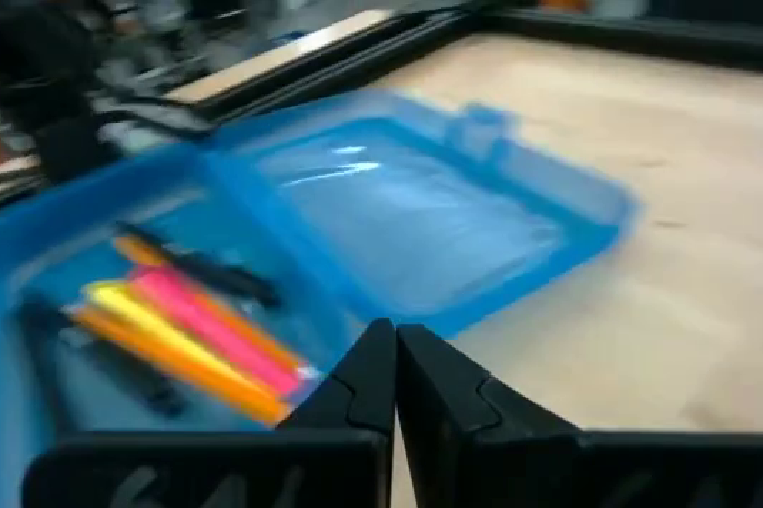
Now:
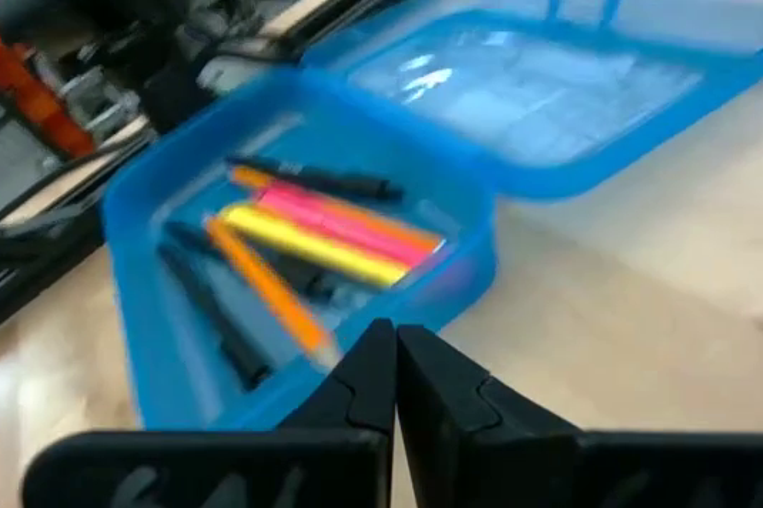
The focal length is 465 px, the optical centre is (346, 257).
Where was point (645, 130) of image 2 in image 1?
[500, 289]
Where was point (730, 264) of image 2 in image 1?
hidden
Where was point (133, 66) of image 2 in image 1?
[27, 112]
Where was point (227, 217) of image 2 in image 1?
[95, 294]
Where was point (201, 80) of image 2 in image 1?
[102, 133]
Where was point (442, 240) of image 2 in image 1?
[308, 365]
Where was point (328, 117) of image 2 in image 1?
[226, 203]
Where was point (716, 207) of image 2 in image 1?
[554, 370]
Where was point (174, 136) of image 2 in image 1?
[58, 192]
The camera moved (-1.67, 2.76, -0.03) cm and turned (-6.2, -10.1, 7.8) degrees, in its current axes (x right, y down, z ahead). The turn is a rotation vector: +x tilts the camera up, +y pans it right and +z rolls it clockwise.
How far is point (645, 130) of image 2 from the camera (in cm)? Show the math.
Match in image 1: (500, 289)
Lens distortion: small
Corrected for the turn = (500, 289) rotated by (6.2, 10.1, -7.8) degrees = (597, 210)
Disparity in y = 210 - 130 = 80 px
Pixels from centre = 210 - 257 = -47 px
Depth = (focal length × move down - pixels from centre × move ahead) / disparity = (465 × 2.76 - (-47) × (-0.03)) / 80 = (1283.4 - 1.41) / 80 = 1281.99 / 80 = 16.0 cm
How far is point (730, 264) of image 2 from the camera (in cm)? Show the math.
Match in image 1: hidden, so can't triangulate
Estimated depth ≈ 14.0 cm
